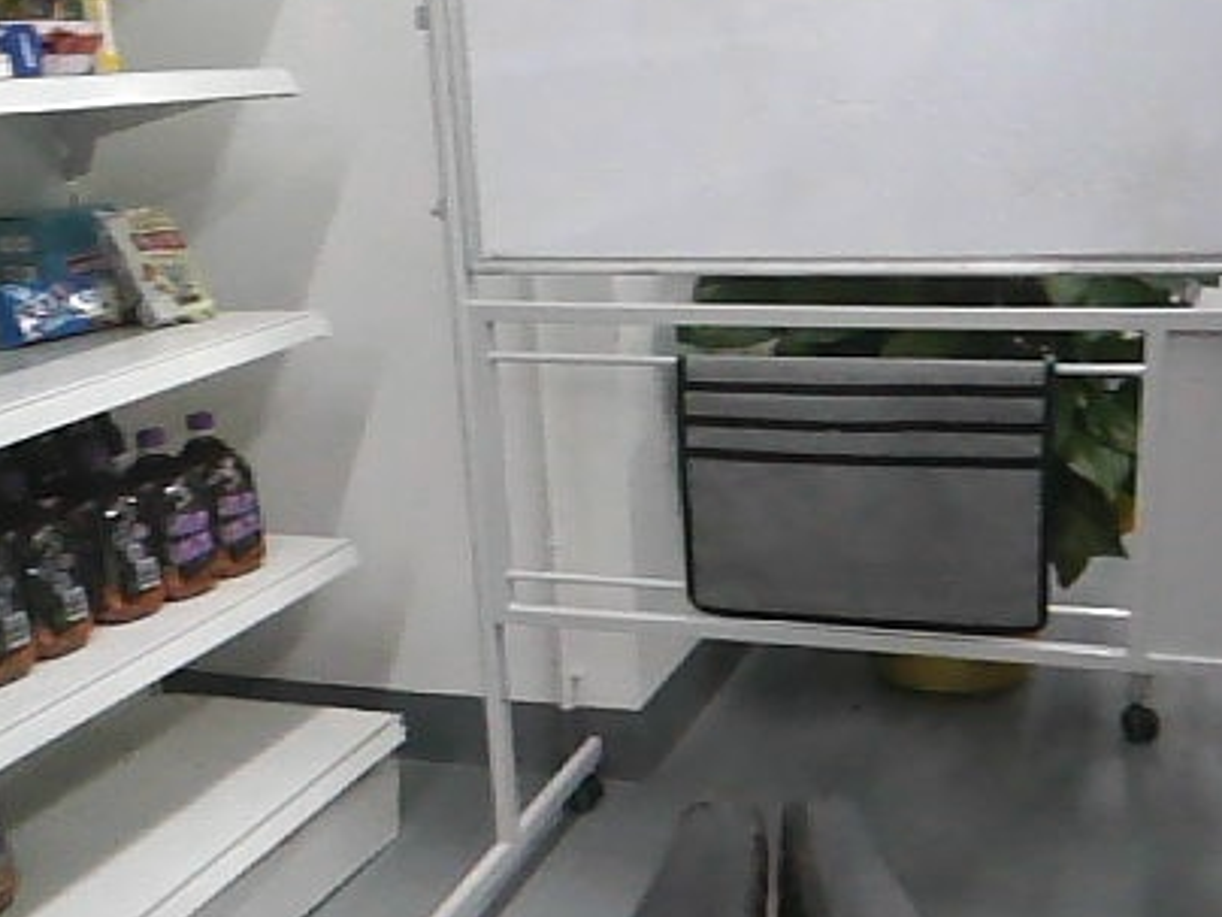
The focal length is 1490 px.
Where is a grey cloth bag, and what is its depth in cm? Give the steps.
Location: (860, 491)
Edges: (682, 490), (1045, 497)
Apparent size = sqrt((1045 - 682)**2 + (497 - 490)**2) = 363 px
Physical size ~ 38.8 cm
Distance from the camera = focal length * physical size / apparent size = 1490 * 38.8 / 363 = 159.3 cm
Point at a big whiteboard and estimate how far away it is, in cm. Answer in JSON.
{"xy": [730, 55], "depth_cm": 148.5}
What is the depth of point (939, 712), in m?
2.422
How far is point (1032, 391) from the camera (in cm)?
149.8
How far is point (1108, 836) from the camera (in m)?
2.035
